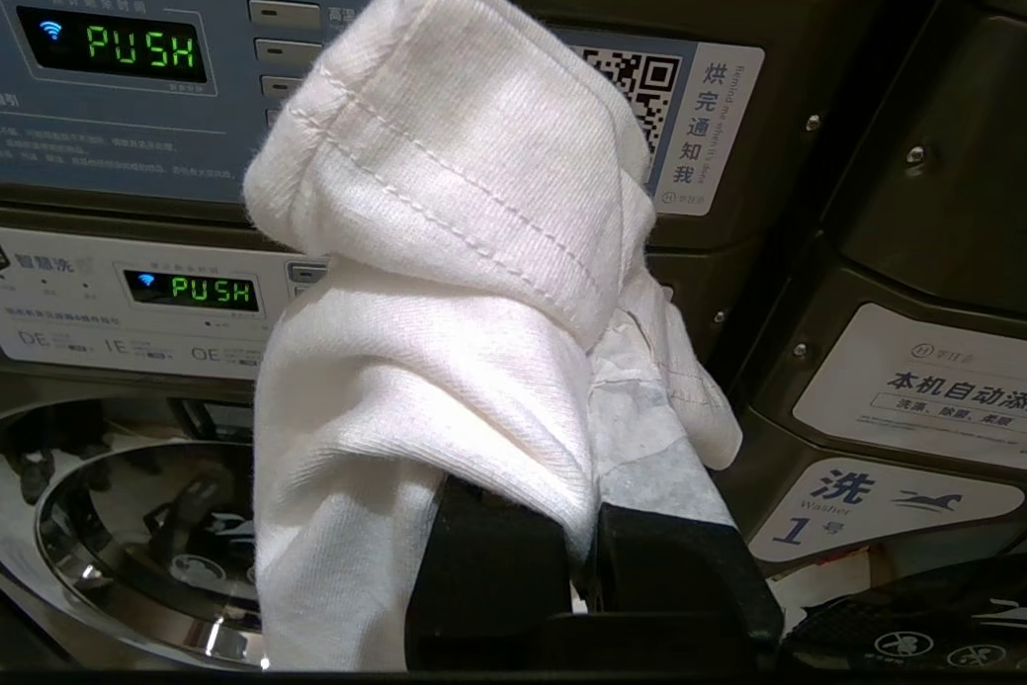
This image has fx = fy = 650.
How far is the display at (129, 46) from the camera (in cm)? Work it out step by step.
Actual size ~ 7.1 cm
Edge pixels: (25, 36), (202, 54)
Size in pixels = sqrt((202 - 25)**2 + (54 - 36)**2) = 178 px
Distance from the camera = focal length * actual size / size in pixels = 650 * 7.1 / 178 = 25.9 cm
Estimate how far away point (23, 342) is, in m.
0.387
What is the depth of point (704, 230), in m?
0.332
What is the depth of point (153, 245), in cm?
33.0
